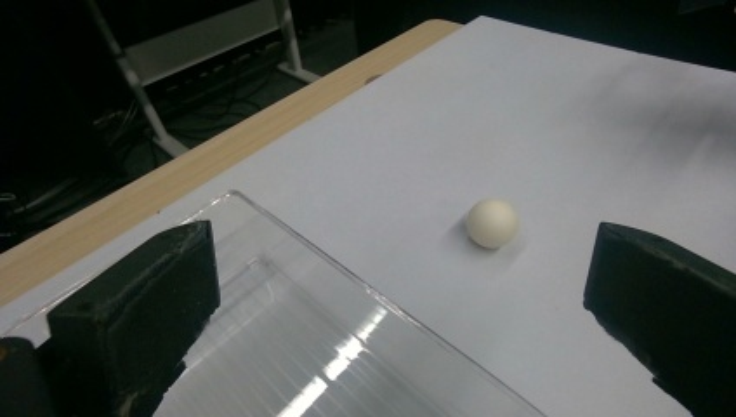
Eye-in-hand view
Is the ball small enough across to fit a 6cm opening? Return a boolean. true
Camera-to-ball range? around 29.1cm
